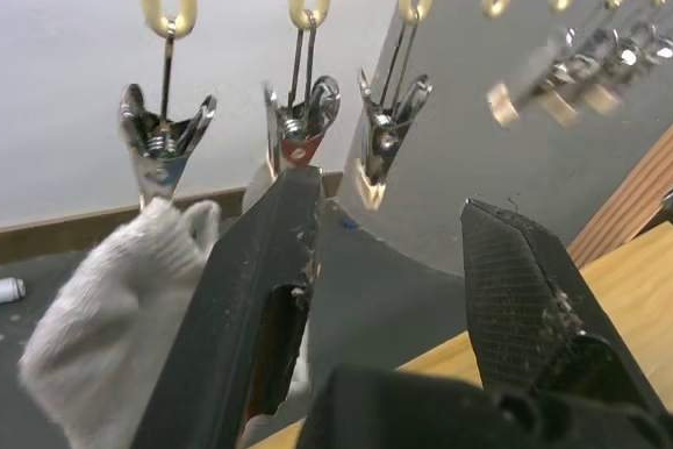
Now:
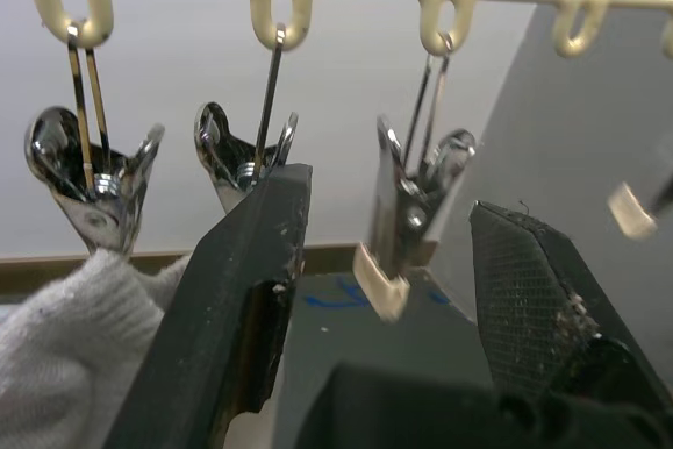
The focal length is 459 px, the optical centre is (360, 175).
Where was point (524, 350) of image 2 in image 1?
on the gripper
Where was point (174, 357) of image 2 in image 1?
on the gripper
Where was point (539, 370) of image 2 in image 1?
on the gripper
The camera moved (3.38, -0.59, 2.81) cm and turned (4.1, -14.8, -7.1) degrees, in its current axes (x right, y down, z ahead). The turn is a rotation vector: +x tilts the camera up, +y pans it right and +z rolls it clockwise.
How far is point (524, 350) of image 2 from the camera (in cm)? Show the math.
In image 1: it moves with the camera, so can't triangulate
Estimated depth ≈ 7.5 cm
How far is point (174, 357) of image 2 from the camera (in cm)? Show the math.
In image 1: it moves with the camera, so can't triangulate
Estimated depth ≈ 6.3 cm
